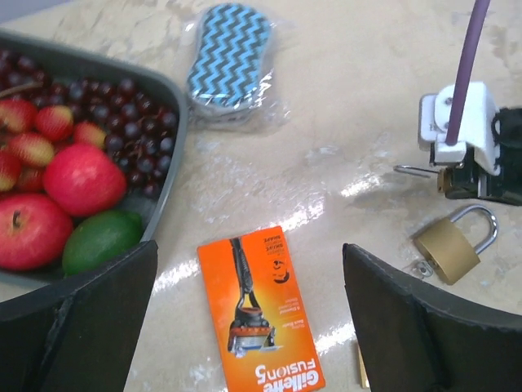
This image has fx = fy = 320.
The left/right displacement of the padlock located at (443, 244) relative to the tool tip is 221 mm to the right.
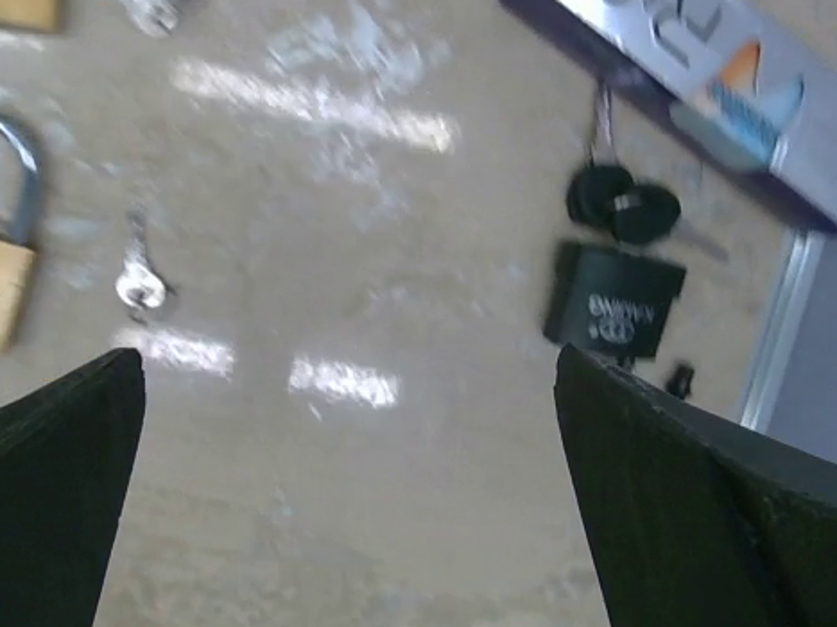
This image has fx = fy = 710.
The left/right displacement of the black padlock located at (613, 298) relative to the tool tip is 117 mm to the right.
